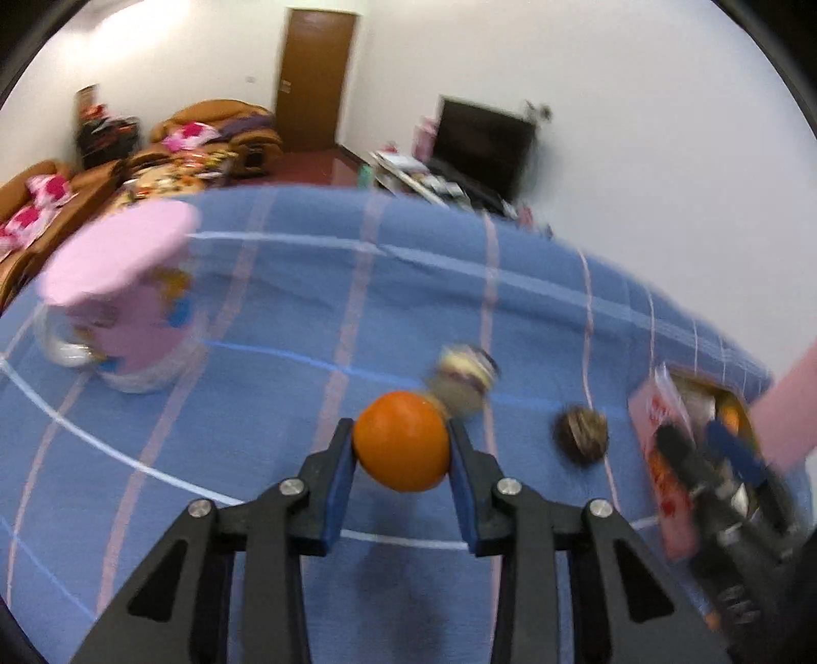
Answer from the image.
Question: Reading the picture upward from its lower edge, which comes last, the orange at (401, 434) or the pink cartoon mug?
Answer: the pink cartoon mug

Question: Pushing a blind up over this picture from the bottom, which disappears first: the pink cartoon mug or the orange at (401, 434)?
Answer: the orange

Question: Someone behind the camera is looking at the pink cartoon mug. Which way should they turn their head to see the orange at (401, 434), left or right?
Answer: right

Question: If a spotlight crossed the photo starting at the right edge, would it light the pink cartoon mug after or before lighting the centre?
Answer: after

